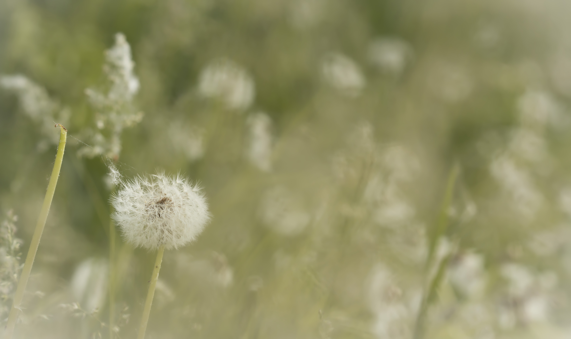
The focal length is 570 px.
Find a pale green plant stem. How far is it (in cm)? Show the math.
Location: (431, 256)
Edge pixels: (418, 338), (455, 164)
Apparent size = √((455 - 418)² + (338 - 164)²) = 178 px
Actual size ≈ 10.8 cm
Depth = focal length · actual size / apparent size = 570 · 10.8 / 178 = 34.6 cm
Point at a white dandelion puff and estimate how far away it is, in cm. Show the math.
Location: (160, 211)
Edge pixels: (113, 207), (209, 215)
Apparent size = √((209 - 113)² + (215 - 207)²) = 96 px
Actual size ≈ 4.2 cm
Depth = focal length · actual size / apparent size = 570 · 4.2 / 96 = 24.9 cm
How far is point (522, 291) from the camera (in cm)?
45.6
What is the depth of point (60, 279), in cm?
35.3
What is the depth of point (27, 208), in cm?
37.3
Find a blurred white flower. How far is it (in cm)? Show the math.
Location: (113, 101)
Edge pixels: (104, 154), (124, 35)
Apparent size = √((124 - 104)² + (154 - 35)²) = 121 px
Actual size ≈ 6.9 cm
Depth = focal length · actual size / apparent size = 570 · 6.9 / 121 = 32.5 cm
